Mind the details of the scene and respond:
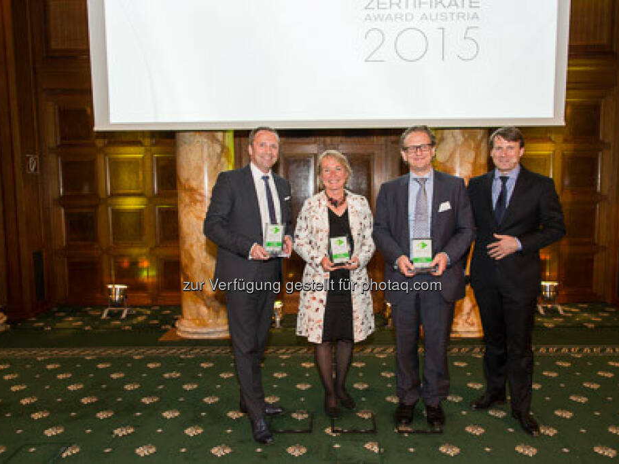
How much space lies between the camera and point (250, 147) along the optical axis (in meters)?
2.46

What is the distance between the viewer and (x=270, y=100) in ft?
10.3

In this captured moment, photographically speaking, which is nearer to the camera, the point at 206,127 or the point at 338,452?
the point at 338,452

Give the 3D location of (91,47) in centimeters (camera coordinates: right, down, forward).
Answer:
(-148, -125, 320)

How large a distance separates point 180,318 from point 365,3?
3119 millimetres

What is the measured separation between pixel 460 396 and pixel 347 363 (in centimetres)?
82

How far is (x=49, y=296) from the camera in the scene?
17.4 feet

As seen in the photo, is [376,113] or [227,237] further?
[376,113]

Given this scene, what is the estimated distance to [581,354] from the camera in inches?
143

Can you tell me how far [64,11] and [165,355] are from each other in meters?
3.95

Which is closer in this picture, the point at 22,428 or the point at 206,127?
the point at 22,428

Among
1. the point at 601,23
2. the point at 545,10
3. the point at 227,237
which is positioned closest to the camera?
the point at 227,237

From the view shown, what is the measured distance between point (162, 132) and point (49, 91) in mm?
1330

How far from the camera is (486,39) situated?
301 centimetres

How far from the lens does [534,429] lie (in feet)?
7.92

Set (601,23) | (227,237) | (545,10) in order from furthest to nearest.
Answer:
(601,23)
(545,10)
(227,237)

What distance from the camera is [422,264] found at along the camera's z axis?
7.19 ft

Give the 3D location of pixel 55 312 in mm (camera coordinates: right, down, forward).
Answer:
(-2804, 885, 5201)

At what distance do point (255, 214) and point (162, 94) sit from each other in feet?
4.44

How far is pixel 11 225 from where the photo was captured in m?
4.83

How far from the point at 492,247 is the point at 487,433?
3.23 feet

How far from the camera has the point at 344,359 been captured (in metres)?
2.64

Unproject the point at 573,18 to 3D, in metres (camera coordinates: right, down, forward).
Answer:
(2.86, -2.31, 4.99)
